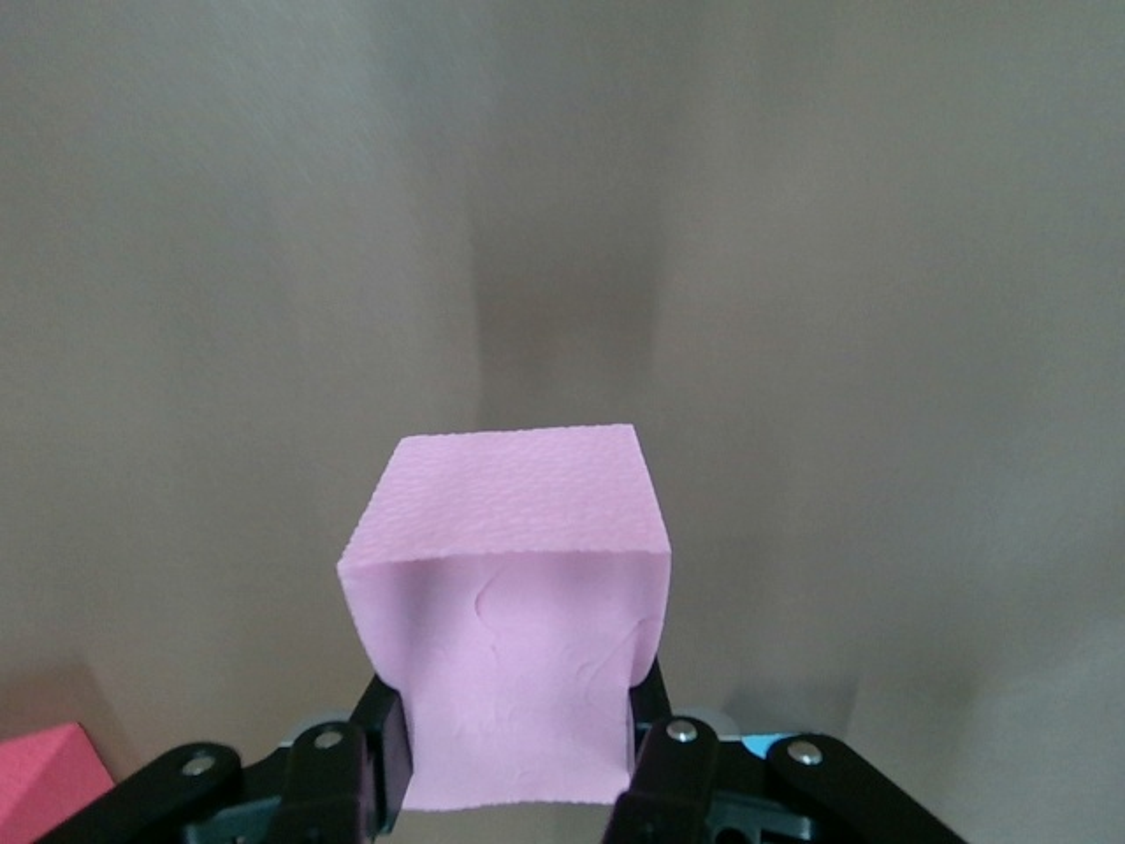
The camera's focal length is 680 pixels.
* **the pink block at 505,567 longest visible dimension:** 81 mm
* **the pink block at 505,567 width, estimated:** 57 mm
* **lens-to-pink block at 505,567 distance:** 122 mm
